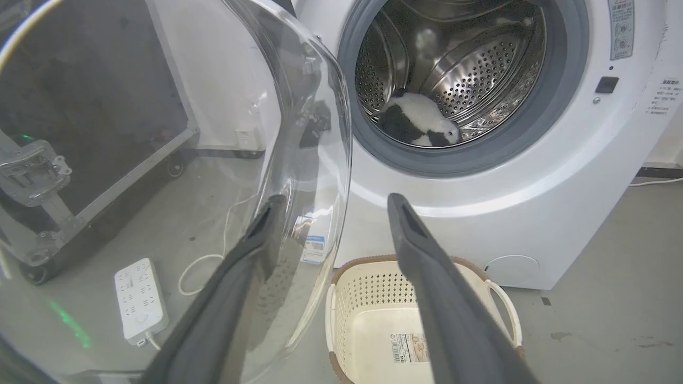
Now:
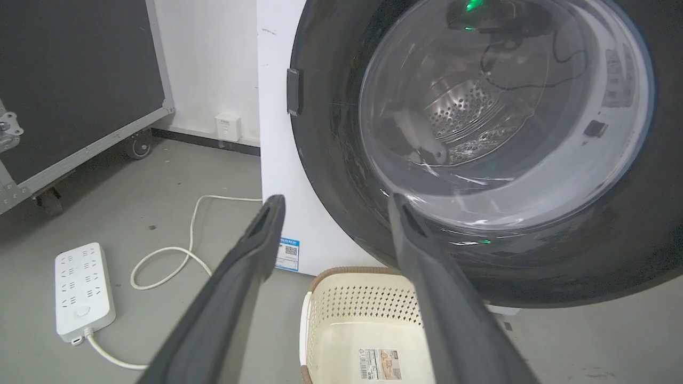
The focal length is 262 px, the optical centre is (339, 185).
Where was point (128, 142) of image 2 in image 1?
[162, 165]
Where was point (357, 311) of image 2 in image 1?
[385, 299]
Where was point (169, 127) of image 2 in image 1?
[197, 145]
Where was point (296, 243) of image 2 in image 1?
[321, 239]
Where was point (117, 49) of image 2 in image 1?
[138, 82]
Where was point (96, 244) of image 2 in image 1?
[146, 259]
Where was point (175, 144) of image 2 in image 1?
[204, 160]
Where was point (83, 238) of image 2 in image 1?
[136, 255]
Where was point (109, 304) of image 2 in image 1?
[162, 311]
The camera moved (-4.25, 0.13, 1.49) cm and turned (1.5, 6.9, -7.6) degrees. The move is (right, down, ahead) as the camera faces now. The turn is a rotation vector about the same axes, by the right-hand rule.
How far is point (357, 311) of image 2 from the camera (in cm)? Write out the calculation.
Match in image 1: (385, 299)
Lens distortion: small
With the camera's turn undone = (385, 299) rotated by (-1.5, -6.9, 7.6) degrees = (338, 309)
Shift in x = 338 - 357 = -19 px
Pixels from centre = 338 - 339 = -1 px
Depth = (focal length * move right - pixels from centre * move ahead) / shift = (262 * (-4.25) - (-1) * 1.49) / (-19) = (-1113.5 - (-1.49)) / (-19) = -1112.01 / (-19) = 58.5 cm
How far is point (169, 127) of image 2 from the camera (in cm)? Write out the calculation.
Match in image 1: (197, 145)
Lens distortion: small
With the camera's turn undone = (197, 145) rotated by (-1.5, -6.9, 7.6) degrees = (161, 127)
Shift in x = 161 - 169 = -8 px, too small to triangulate
Depth by eye: about 115.1 cm
